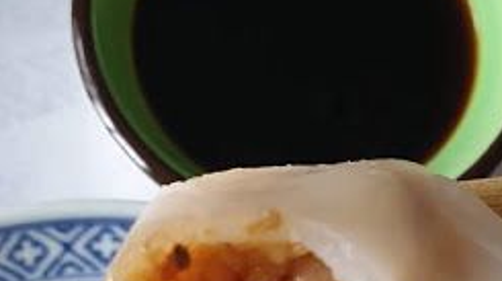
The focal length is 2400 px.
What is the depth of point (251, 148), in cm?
38.3
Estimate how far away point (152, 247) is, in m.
0.29
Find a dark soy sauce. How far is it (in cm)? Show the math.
Position in the image: (302, 33)
Edges: (134, 21), (474, 42)
Span in the image = sqrt((474 - 134)^2 + (42 - 21)^2) = 341 px
Actual span ≈ 5.6 cm
Distance = focal length * actual span / span in the image = 2400 * 5.6 / 341 = 39.4 cm
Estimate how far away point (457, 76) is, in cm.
38.7
